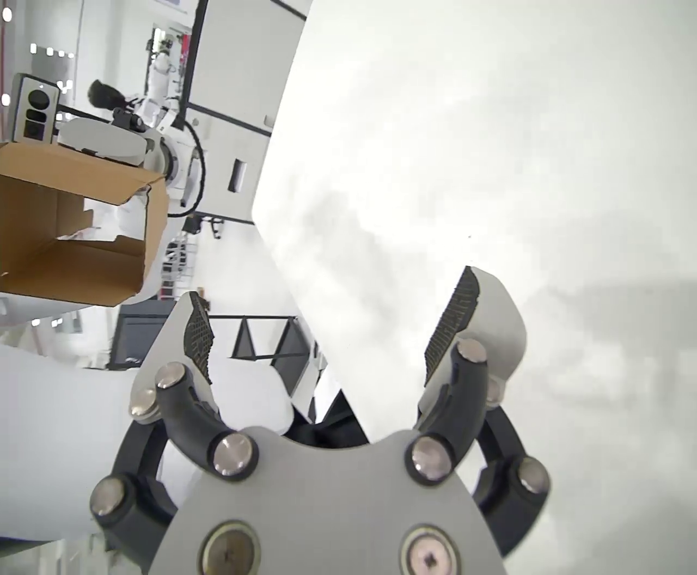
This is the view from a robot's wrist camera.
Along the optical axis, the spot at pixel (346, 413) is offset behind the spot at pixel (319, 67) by 11.7 inches.
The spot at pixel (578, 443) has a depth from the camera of 5.9 inches.
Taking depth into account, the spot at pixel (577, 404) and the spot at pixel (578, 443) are 1.0 inches apart.
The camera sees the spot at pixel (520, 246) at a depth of 7.5 inches.
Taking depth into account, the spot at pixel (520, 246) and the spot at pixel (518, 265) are 0.6 inches apart.
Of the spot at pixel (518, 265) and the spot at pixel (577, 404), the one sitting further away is the spot at pixel (518, 265).
